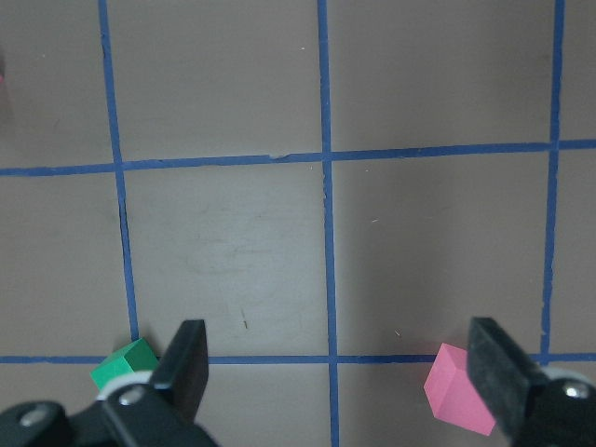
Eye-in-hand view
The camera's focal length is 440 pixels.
Which side of the green cube located at (135, 358), right or left from the camera's view, is farther from the pink cube located at (456, 402) for a hand to reach in?
(A) left
(B) right
A
Where should a robot be, left or right of the pink cube located at (456, 402), to pull it away from the side edge of the picture it's nearest?
(A) left
(B) right
A
On a round trip from its current spot to the green cube located at (135, 358) and back, does the gripper's outbound leg head left in the camera view?
(A) no
(B) yes
B
